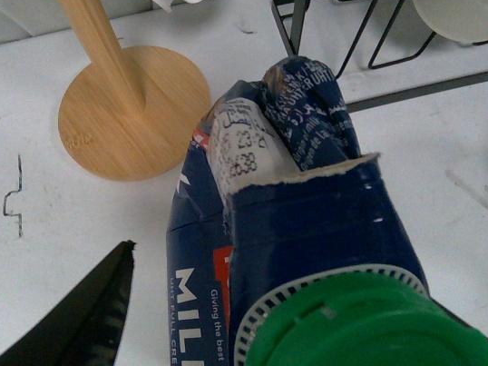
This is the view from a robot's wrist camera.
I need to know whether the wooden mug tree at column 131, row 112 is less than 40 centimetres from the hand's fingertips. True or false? True
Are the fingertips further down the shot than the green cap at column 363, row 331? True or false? False
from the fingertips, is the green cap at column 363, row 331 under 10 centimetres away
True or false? True
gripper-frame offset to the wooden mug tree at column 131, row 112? Left: 6.1 centimetres, down: 3.5 centimetres and forward: 19.0 centimetres
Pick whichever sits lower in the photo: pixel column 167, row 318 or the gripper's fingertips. Pixel column 167, row 318
